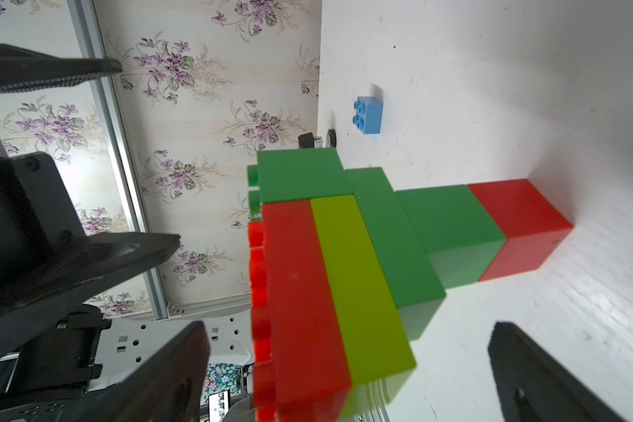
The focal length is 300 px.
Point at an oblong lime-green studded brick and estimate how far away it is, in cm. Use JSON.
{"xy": [376, 344], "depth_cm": 8.5}
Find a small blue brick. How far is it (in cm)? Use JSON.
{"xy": [367, 106], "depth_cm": 31.6}
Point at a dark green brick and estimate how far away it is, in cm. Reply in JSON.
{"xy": [462, 239], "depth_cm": 11.9}
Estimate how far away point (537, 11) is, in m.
0.147
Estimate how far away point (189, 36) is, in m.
0.576
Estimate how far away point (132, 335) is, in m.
0.362
